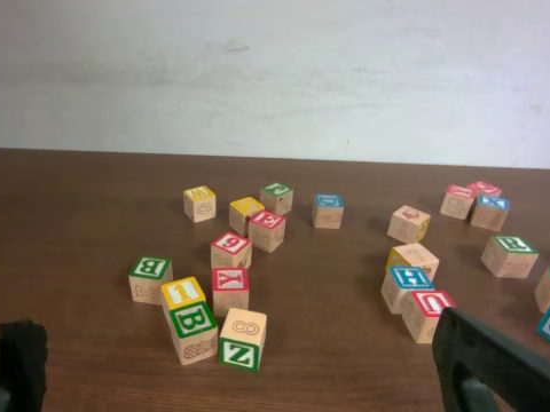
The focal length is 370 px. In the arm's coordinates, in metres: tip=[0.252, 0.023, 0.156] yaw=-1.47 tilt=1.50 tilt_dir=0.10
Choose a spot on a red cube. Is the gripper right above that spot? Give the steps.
Red cube: at (230, 290)
Where the gripper would land: below the image
Gap right in the image ≈ 0.004 m
Gap up in the image ≈ 0.167 m
Image right, in the arm's axes = (cos(yaw), sin(yaw)) = (cos(-1.47), sin(-1.47)) = (0.101, -0.995)
Image up, in the arm's axes = (-sin(yaw), cos(yaw)) = (0.995, 0.101)
Move = gap right × image right + gap up × image up = 0.004 × (0.101, -0.995) + 0.167 × (0.995, 0.101) = (0.167, 0.013) m
Target = tip + move = (0.252, 0.023) + (0.167, 0.013) = (0.419, 0.036) m
Distance to move = √(0.167² + 0.013²) = 0.168 m
Lined up (within 0.02 m)? 0.168 ≥ 0.02, so no
